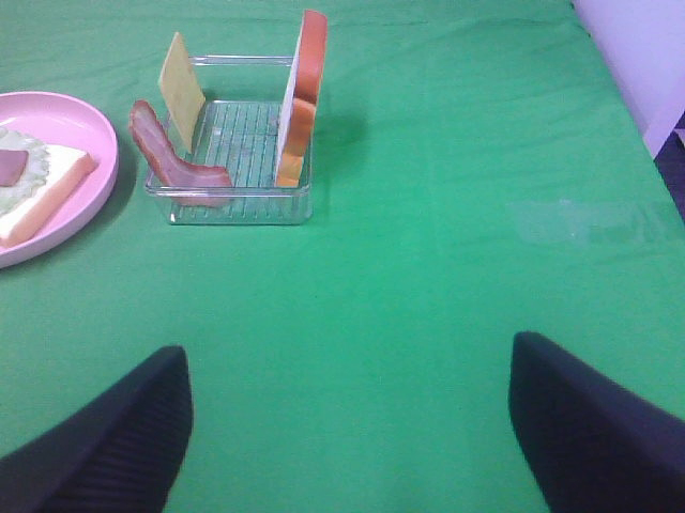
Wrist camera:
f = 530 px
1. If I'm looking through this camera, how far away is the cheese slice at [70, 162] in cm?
47.4
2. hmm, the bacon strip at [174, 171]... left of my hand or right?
left
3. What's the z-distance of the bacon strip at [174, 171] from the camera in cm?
46.5
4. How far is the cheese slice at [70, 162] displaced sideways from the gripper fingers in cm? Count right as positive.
-23.1
